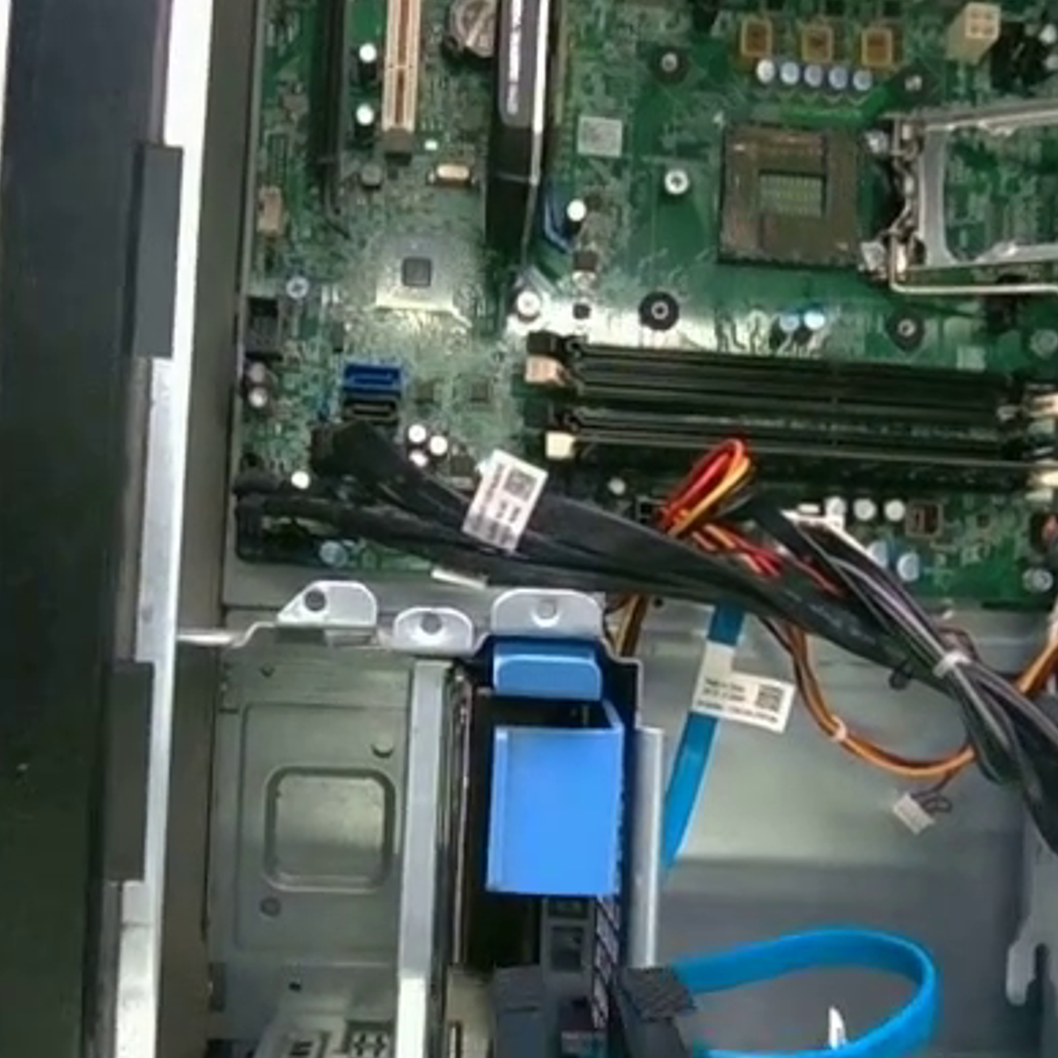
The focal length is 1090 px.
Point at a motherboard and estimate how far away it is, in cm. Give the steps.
Position in the image: (582, 189)
Edge pixels: (249, 272), (1007, 272)
Size in the image = 1007 − 249 = 758 px
True size ≈ 22.3 cm
Depth = focal length × true size ÷ size in the image = 1090 × 22.3 ÷ 758 = 32.1 cm
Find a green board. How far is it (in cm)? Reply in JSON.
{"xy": [642, 126], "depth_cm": 31.9}
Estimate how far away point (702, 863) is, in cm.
33.0
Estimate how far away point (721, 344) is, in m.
0.318
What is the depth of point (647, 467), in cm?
30.8
